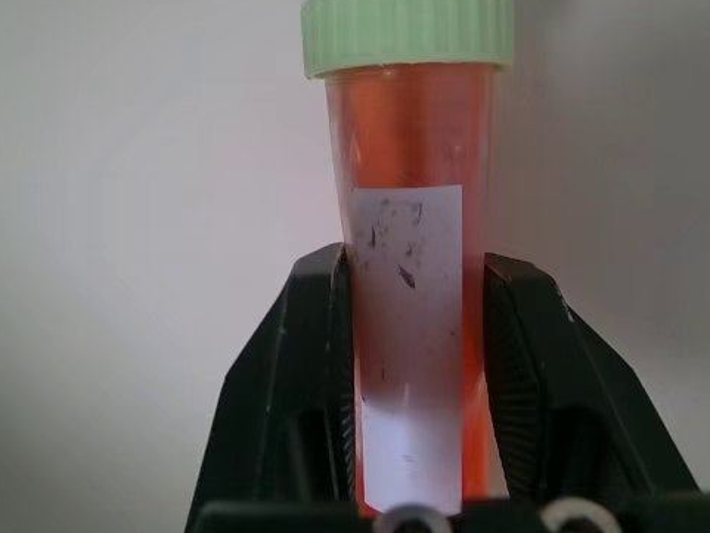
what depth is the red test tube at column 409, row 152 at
8.1 cm.
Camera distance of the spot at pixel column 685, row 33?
10.1 cm.
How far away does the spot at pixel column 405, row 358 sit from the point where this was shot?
8.9 cm.
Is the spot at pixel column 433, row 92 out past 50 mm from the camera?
Yep.
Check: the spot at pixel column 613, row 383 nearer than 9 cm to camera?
Yep.
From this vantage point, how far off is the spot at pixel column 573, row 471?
6.8 cm.
